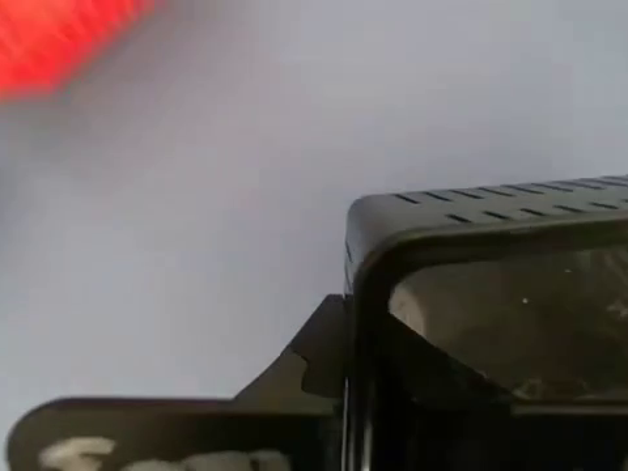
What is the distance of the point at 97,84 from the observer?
17.6 cm

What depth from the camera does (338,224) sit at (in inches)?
7.49

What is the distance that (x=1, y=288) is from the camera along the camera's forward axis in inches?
7.61

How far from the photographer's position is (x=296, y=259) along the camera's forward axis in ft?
0.635

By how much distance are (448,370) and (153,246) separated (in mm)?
157

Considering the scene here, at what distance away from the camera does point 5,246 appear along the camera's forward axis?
7.44 inches

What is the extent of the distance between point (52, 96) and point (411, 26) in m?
0.153

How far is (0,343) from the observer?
0.653 feet

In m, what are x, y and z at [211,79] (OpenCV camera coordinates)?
(-0.043, -0.066, 0.176)

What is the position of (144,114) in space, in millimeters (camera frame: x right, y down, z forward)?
(-73, -52, 179)

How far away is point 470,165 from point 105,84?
160mm

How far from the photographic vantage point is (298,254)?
0.633 ft

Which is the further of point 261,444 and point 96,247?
point 96,247

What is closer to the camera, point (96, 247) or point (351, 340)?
point (351, 340)

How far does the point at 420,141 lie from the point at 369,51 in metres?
0.043

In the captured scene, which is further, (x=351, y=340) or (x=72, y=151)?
(x=72, y=151)

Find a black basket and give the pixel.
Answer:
[537, 301]

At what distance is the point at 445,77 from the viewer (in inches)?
7.02
